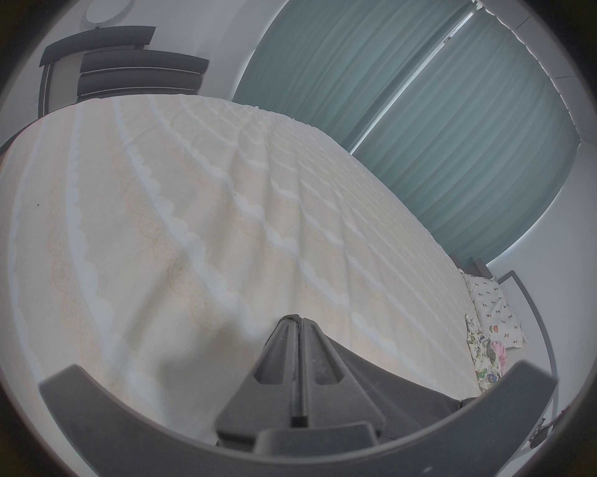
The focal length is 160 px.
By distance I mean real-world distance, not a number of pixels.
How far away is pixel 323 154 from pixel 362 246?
425mm

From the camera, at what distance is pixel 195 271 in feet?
0.334

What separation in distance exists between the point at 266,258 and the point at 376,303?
150 mm

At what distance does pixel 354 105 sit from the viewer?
108.1cm

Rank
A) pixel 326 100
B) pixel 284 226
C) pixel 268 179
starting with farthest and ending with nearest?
1. pixel 326 100
2. pixel 268 179
3. pixel 284 226

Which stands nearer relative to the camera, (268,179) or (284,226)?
(284,226)

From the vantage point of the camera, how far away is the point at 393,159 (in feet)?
3.820

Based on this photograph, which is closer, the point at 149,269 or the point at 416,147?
the point at 149,269

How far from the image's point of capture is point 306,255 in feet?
0.560

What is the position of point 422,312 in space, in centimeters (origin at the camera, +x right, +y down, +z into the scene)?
(23.6, 13.9, 24.2)

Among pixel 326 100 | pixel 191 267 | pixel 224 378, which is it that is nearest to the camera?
pixel 224 378

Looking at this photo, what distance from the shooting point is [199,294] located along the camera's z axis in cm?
9.5

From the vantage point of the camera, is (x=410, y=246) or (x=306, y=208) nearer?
(x=306, y=208)

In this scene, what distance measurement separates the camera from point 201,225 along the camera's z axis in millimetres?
125

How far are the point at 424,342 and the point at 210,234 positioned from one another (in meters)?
0.334

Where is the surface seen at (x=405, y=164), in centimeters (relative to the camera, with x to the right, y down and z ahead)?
(91.5, -63.2, 113.4)

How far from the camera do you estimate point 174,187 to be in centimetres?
13.2

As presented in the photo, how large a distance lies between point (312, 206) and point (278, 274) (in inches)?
5.46

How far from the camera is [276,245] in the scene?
0.157 meters

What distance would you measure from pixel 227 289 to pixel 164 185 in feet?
0.396

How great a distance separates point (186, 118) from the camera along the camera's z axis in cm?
23.0

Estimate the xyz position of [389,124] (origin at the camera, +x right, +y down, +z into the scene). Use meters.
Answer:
(0.753, -0.936, 1.044)

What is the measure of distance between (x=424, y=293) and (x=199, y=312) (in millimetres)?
410
